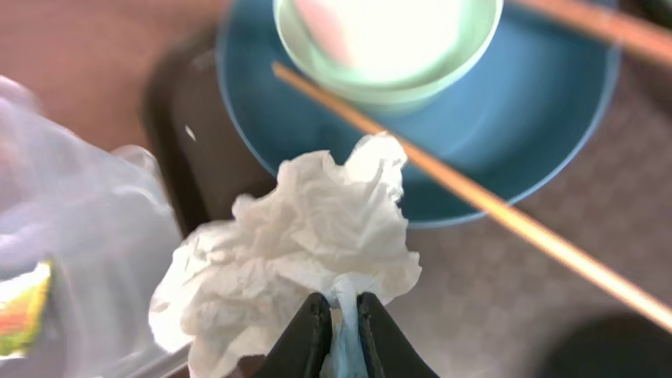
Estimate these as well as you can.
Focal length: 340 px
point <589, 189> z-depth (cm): 20
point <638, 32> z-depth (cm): 15
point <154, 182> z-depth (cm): 21
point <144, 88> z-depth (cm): 24
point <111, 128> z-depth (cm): 24
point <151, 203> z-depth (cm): 21
